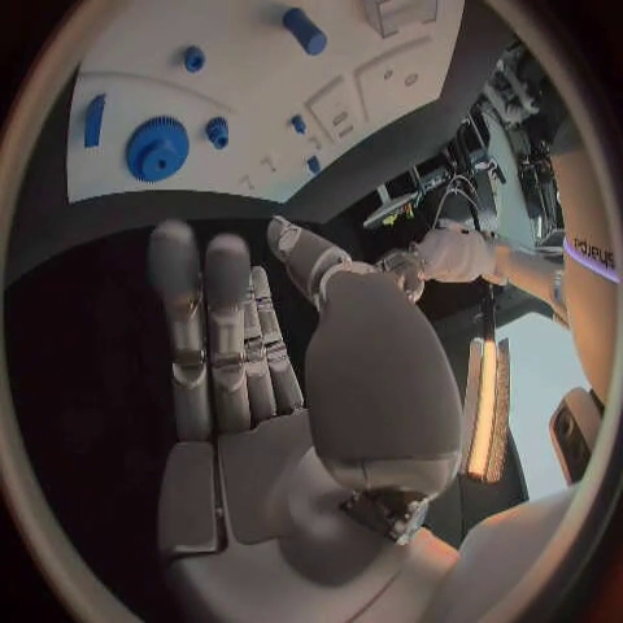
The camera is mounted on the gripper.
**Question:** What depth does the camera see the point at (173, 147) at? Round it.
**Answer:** It's about 11 centimeters away.

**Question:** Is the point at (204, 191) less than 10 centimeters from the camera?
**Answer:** no

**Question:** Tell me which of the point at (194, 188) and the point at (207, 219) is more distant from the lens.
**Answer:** I'd go with the point at (207, 219).

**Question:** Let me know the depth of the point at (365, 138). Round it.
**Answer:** Somewhere near 27 centimeters.

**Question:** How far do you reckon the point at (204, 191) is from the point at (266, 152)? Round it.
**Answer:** I get 10 centimeters.

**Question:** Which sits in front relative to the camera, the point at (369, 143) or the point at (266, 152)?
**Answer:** I'd say the point at (266, 152).

